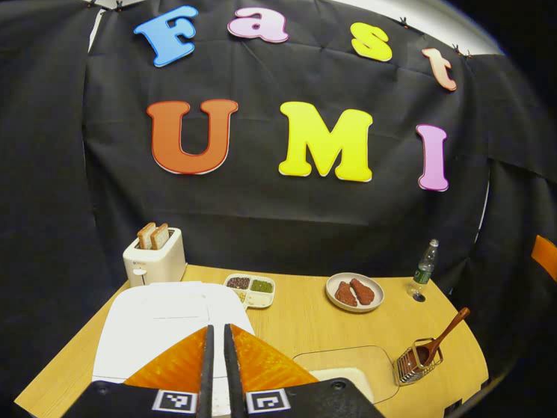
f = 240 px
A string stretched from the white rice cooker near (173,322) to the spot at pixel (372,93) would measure 0.950 meters.
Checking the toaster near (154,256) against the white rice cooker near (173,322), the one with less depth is the white rice cooker.
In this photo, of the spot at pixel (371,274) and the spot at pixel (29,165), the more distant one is the spot at pixel (371,274).
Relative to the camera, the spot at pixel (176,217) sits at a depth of 0.747 meters.
